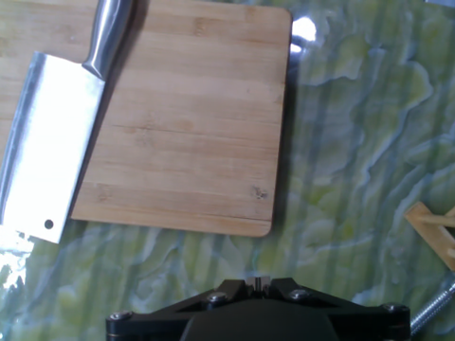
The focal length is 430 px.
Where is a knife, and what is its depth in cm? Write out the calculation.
Position in the image: (58, 107)
Edge pixels: (20, 98), (94, 122)
Span in the image = √((94 − 20)² + (122 − 98)²) = 78 px
Physical span ≈ 8.0 cm
Distance = focal length × physical span ÷ span in the image = 430 × 8.0 ÷ 78 = 44.1 cm
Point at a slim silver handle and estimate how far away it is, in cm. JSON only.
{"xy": [110, 26], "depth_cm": 42.8}
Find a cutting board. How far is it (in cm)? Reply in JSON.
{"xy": [180, 175], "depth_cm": 43.7}
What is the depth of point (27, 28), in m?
0.449
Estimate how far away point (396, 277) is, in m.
0.441
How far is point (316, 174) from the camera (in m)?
0.450
